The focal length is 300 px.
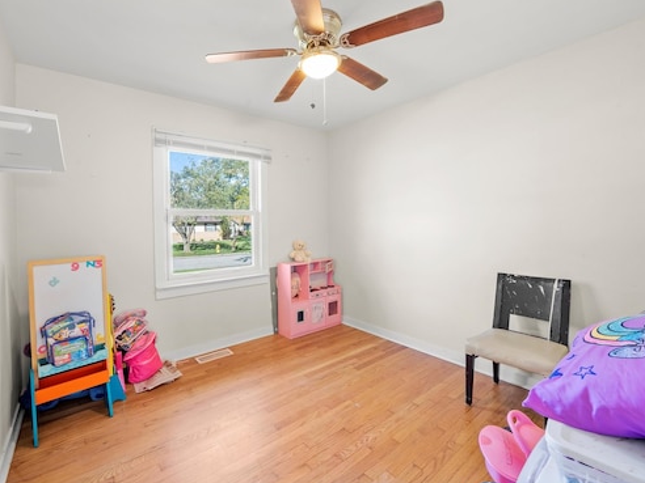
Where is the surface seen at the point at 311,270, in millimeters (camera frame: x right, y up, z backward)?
(-171, -340, -3733)

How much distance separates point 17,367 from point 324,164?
3.49m

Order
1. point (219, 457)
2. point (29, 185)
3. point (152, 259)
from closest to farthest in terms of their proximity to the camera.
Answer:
point (219, 457)
point (29, 185)
point (152, 259)

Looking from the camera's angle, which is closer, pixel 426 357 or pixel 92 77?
pixel 92 77

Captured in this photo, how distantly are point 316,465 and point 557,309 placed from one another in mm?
1866

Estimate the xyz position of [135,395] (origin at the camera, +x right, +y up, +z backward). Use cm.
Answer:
(-141, -115, -215)

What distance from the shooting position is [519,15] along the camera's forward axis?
72.5 inches

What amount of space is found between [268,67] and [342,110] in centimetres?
118

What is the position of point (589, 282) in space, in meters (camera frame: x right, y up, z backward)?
(1.76, -0.26, -2.25)

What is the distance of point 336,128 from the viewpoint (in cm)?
380

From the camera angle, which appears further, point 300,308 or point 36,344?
point 300,308

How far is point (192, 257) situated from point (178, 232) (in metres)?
0.29

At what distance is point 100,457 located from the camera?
159 cm

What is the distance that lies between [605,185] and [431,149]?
4.01 ft

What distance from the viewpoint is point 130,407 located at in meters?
2.02

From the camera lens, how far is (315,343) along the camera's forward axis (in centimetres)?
323

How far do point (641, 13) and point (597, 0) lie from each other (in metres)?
0.39

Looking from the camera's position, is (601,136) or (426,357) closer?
(601,136)

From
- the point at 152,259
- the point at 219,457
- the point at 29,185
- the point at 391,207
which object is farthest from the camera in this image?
the point at 391,207

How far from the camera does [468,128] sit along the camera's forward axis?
2688 millimetres

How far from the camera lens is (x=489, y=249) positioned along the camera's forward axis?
266 centimetres

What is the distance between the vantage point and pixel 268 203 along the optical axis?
3.36m

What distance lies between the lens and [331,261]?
12.8 ft
